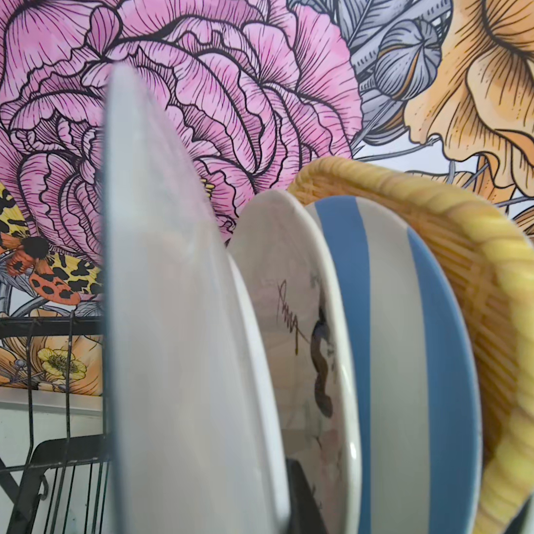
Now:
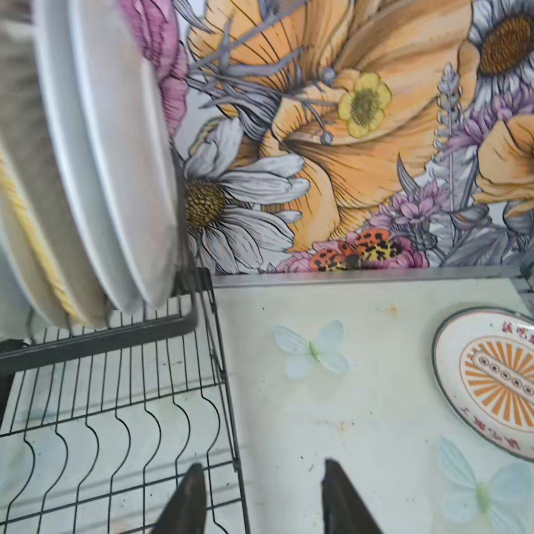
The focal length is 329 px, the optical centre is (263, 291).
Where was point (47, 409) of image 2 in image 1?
out of view
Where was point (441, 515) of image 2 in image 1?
out of view
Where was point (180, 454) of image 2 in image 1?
out of view
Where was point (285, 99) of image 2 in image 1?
hidden
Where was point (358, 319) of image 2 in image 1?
hidden
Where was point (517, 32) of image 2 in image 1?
out of view
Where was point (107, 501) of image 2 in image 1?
out of view
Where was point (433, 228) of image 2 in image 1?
hidden
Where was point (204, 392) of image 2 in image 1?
out of view
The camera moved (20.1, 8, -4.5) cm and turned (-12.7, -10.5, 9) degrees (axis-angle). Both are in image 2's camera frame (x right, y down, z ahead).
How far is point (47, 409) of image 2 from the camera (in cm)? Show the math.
In image 1: out of view, so can't triangulate
Depth by eye ≈ 40.9 cm
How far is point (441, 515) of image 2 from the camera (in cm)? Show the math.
In image 1: out of view, so can't triangulate
Depth by eye ≈ 35.1 cm
